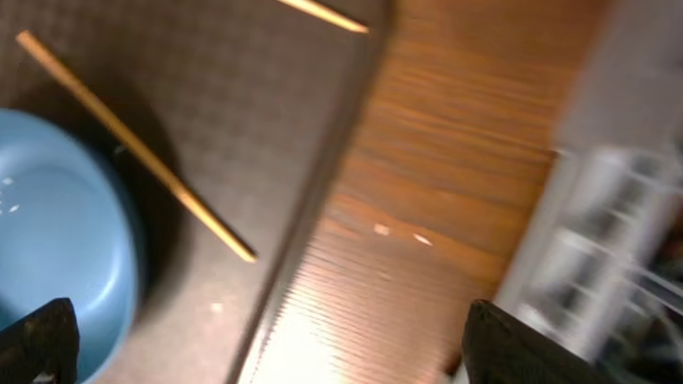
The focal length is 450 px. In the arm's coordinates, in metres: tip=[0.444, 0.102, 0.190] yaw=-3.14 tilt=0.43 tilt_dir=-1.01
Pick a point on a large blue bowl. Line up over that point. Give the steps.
Large blue bowl: pixel (12, 234)
Going straight down, the gripper lands at: (351, 210)
Error right in the picture ≈ -0.267 m
Error up in the picture ≈ -0.031 m
Picture right, in the arm's axes = (cos(yaw), sin(yaw)) = (cos(-3.14), sin(-3.14)) = (-1.000, -0.002)
Picture up, in the arm's axes = (-sin(yaw), cos(yaw)) = (0.002, -1.000)
Move = error right · picture right + error up · picture up = -0.267 · (-1.000, -0.002) + (-0.031) · (0.002, -1.000) = (0.267, 0.032) m
New position = tip + move = (0.444, 0.102) + (0.267, 0.032) = (0.711, 0.134) m
Distance to move = √(0.267² + 0.032²) = 0.269 m
Lined up to begin with (within 0.02 m)? 0.269 ≥ 0.02, so no
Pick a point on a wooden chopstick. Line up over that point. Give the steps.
Wooden chopstick: pixel (37, 49)
Going straight down, the gripper lands at: (351, 210)
Error right in the picture ≈ -0.238 m
Error up in the picture ≈ 0.112 m
Picture right, in the arm's axes = (cos(yaw), sin(yaw)) = (cos(-3.14), sin(-3.14)) = (-1.000, -0.002)
Picture up, in the arm's axes = (-sin(yaw), cos(yaw)) = (0.002, -1.000)
Move = error right · picture right + error up · picture up = -0.238 · (-1.000, -0.002) + 0.112 · (0.002, -1.000) = (0.238, -0.112) m
New position = tip + move = (0.444, 0.102) + (0.238, -0.112) = (0.682, -0.010) m
Distance to move = √(0.238² + (-0.112)²) = 0.263 m
Lined up to begin with (within 0.02 m)? 0.263 ≥ 0.02, so no
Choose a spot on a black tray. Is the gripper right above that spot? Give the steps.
Black tray: pixel (228, 75)
Going straight down, the gripper lands at: (351, 210)
Error right in the picture ≈ -0.084 m
Error up in the picture ≈ 0.088 m
Picture right, in the arm's axes = (cos(yaw), sin(yaw)) = (cos(-3.14), sin(-3.14)) = (-1.000, -0.002)
Picture up, in the arm's axes = (-sin(yaw), cos(yaw)) = (0.002, -1.000)
Move = error right · picture right + error up · picture up = -0.084 · (-1.000, -0.002) + 0.088 · (0.002, -1.000) = (0.084, -0.088) m
New position = tip + move = (0.444, 0.102) + (0.084, -0.088) = (0.528, 0.014) m
Distance to move = √(0.084² + (-0.088)²) = 0.122 m
Lined up (within 0.02 m)? 0.122 ≥ 0.02, so no
